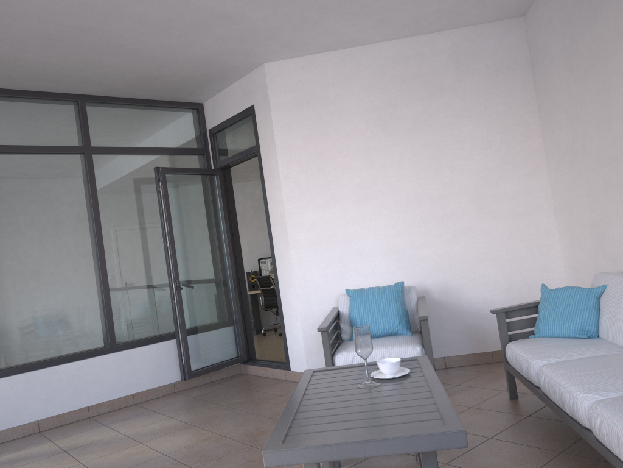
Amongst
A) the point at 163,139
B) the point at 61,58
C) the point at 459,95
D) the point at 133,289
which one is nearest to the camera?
the point at 61,58

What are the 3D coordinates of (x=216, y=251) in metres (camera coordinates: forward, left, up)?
(5.50, 0.96, -0.18)

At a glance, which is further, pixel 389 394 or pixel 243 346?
pixel 243 346

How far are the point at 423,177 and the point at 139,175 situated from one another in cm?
273

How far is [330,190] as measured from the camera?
4790 mm

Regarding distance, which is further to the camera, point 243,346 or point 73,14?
point 243,346

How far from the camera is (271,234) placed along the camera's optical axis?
503 cm

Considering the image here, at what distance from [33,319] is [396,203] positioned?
325 cm

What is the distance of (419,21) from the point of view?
4423 mm

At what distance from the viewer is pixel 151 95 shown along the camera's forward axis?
17.4ft

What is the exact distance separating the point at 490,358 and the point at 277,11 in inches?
129

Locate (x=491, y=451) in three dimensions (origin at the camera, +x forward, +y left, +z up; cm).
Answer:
(278, -93, -112)

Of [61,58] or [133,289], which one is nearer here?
[61,58]

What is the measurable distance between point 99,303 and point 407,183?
298 cm

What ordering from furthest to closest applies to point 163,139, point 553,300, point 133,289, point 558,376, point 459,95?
point 163,139 → point 133,289 → point 459,95 → point 553,300 → point 558,376

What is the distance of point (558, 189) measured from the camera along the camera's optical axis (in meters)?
4.42

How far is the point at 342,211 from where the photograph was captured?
4777mm

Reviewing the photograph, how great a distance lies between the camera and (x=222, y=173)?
573 cm

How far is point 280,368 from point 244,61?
9.28ft

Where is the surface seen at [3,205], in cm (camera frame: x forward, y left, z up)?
(453, 258, 24)

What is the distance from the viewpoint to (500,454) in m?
2.73

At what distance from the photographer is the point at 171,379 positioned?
17.0 ft

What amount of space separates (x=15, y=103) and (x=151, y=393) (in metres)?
2.86
